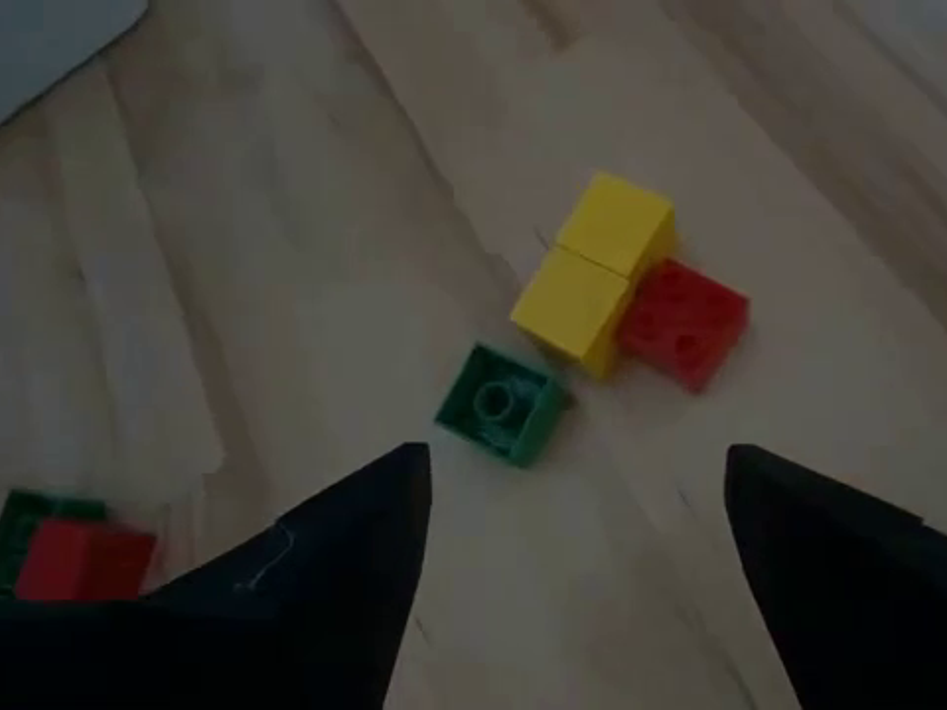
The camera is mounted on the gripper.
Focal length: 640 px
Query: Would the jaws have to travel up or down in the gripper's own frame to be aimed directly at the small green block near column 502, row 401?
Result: down
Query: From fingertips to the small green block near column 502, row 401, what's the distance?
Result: 11.1 cm
